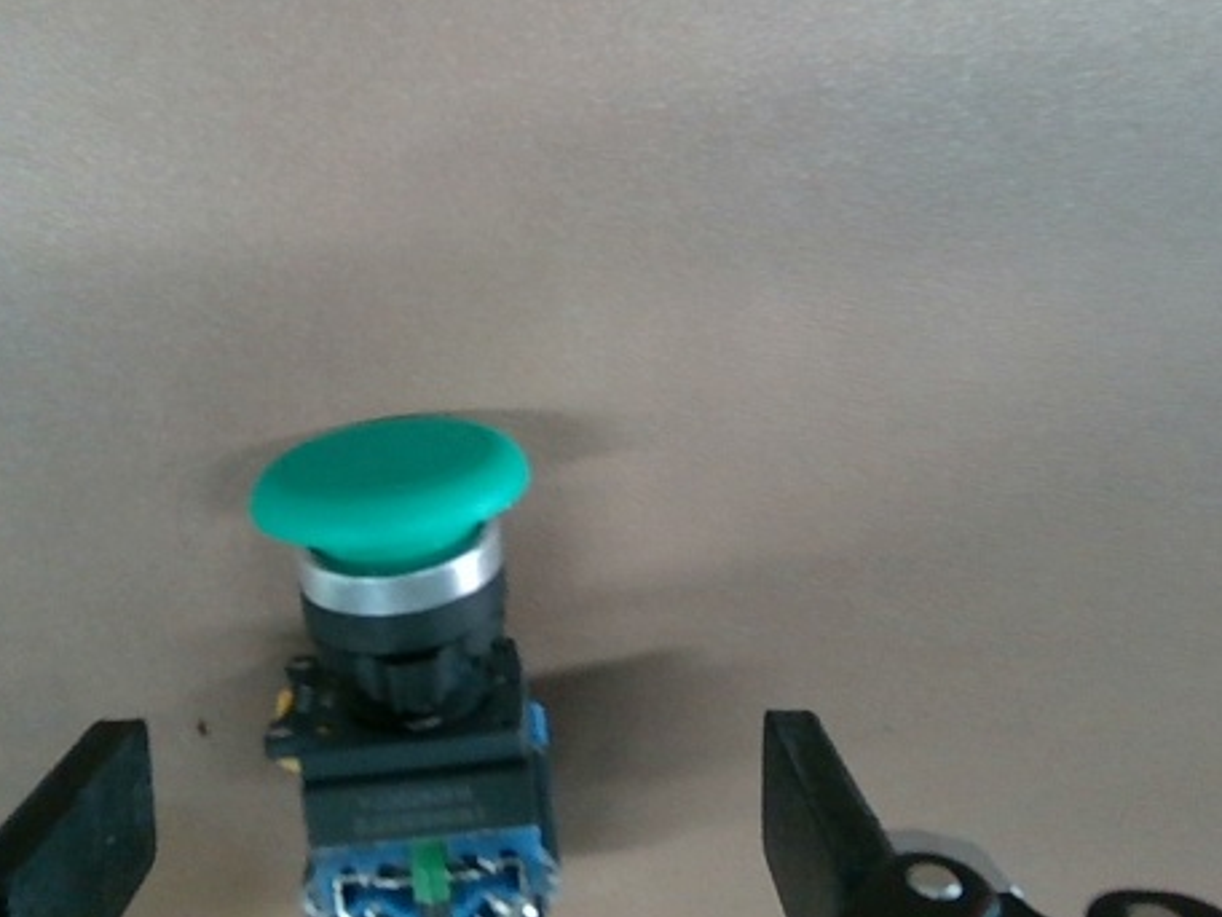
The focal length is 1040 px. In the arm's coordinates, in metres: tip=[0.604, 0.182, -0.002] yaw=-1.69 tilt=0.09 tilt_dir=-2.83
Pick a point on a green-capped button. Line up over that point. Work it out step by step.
Green-capped button: pixel (392, 494)
Spot straight below the gripper: (463, 739)
Offset right in the picture: about -0.008 m
Offset up in the picture: about 0.046 m
Picture right, in the arm's axes = (cos(yaw), sin(yaw)) = (cos(-1.69), sin(-1.69)) = (-0.119, -0.993)
Picture up, in the arm's axes = (-sin(yaw), cos(yaw)) = (0.993, -0.119)
Move = offset right * picture right + offset up * picture up = -0.008 * (-0.119, -0.993) + 0.046 * (0.993, -0.119) = (0.047, 0.002) m
Goal = tip + move = (0.604, 0.182) + (0.047, 0.002) = (0.651, 0.184) m
Distance to move = sqrt(0.047^2 + 0.002^2) = 0.047 m
Lined up before moving (within 0.02 m)? 0.047 >= 0.02, so no
